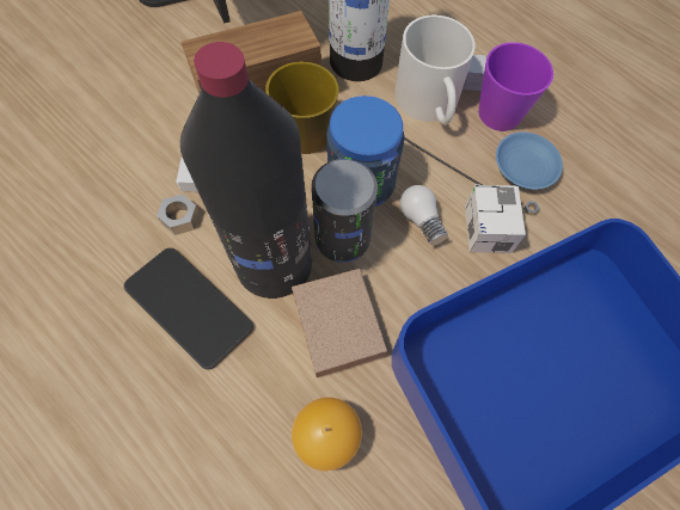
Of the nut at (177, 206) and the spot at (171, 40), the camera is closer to the nut at (177, 206).
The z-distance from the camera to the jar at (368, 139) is 21.2 inches.
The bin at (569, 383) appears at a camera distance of 21.3 inches.
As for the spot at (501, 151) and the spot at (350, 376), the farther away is the spot at (501, 151).
